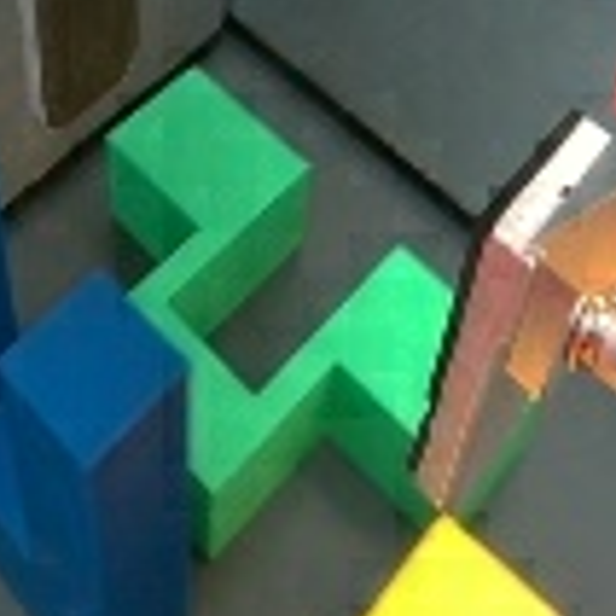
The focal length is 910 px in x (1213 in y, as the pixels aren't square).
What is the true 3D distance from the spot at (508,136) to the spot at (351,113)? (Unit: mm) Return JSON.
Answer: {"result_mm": 66}
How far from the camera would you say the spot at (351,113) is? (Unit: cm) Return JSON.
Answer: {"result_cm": 39.1}
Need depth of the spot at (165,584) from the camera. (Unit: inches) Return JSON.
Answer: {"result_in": 9.2}
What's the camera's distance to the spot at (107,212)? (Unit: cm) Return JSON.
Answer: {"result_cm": 35.5}
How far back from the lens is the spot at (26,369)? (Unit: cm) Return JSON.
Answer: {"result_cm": 18.9}
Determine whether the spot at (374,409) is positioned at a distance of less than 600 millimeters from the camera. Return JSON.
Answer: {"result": true}
